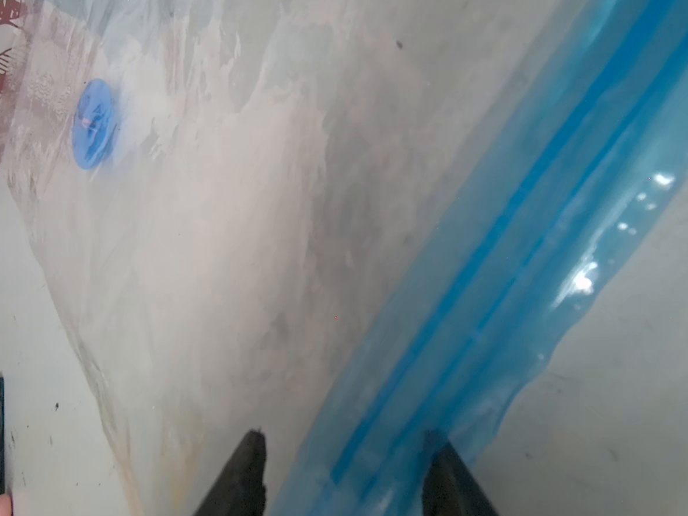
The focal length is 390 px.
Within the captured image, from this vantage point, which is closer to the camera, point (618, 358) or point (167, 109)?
point (618, 358)

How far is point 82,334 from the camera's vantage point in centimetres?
25.9

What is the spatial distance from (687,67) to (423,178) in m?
0.06

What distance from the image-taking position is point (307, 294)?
14.5cm

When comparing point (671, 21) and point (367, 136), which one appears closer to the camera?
point (671, 21)

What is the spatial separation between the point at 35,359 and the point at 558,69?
38.0cm

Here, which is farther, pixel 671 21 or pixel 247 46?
pixel 247 46

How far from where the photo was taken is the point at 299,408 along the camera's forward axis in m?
0.15

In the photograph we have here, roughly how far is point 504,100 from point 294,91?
8.0 cm

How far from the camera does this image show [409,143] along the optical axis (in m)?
0.12

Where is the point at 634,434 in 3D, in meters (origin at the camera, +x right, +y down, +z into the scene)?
(0.064, 0.036, 0.090)

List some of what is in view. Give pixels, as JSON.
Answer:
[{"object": "zip strip", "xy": [510, 223]}]

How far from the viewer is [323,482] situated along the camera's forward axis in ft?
0.46

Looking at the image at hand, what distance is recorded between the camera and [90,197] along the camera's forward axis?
0.26 m

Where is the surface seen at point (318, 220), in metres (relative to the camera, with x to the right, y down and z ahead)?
(-0.009, -0.013, 0.143)

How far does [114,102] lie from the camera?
0.24m

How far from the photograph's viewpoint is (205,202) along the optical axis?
7.18 inches

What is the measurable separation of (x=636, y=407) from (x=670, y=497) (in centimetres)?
1.7
